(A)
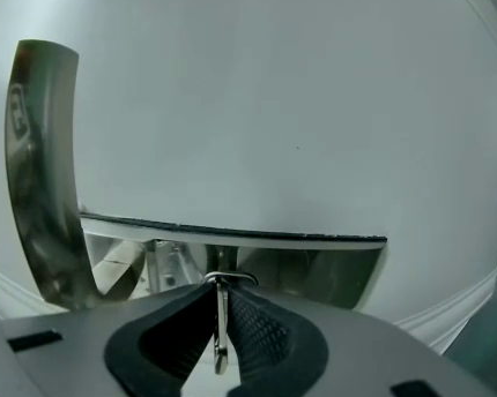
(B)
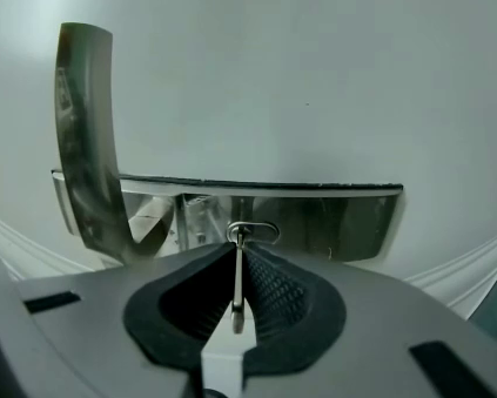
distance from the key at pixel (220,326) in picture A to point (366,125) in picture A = 16.9cm
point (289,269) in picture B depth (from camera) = 7.7cm
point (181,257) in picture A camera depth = 11.9cm
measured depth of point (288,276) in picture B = 7.3cm
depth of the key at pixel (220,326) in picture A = 9.1cm
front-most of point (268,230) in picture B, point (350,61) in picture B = point (350,61) in picture B
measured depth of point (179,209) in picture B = 13.3cm
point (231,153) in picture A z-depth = 10.5cm
